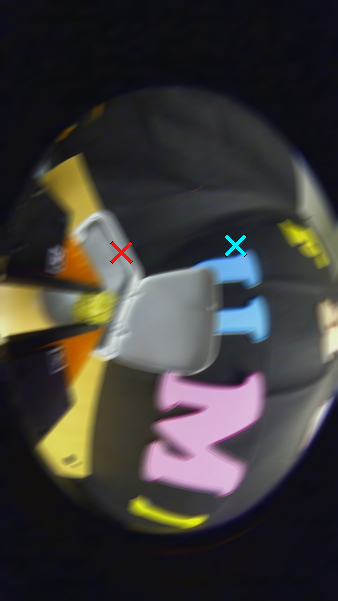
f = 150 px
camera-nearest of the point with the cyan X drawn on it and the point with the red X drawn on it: point with the red X drawn on it
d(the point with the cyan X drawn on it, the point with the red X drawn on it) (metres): 0.446
